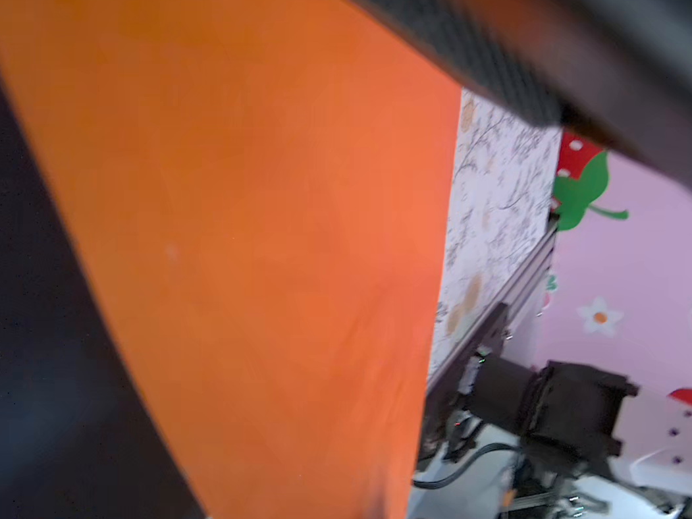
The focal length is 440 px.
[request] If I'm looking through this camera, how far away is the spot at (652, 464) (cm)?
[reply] 30.4 centimeters
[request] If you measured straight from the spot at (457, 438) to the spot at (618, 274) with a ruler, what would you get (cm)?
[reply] 31.2 centimeters
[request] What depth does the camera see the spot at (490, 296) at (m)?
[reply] 0.432 meters
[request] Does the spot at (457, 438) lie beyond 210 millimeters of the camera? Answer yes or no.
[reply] yes
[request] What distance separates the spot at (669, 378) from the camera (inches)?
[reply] 22.4 inches
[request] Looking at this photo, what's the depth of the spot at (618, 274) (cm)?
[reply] 56.4 centimeters
